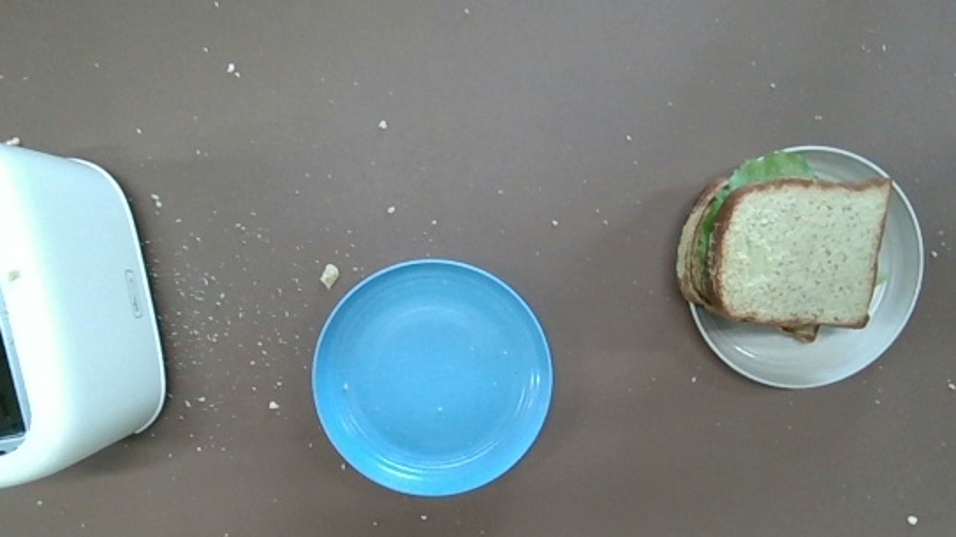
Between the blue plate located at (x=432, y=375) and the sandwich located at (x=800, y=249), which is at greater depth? blue plate
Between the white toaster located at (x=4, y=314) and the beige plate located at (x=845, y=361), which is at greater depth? beige plate
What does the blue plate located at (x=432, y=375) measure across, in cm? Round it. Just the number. 20
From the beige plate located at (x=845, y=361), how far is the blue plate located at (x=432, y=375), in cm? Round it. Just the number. 35
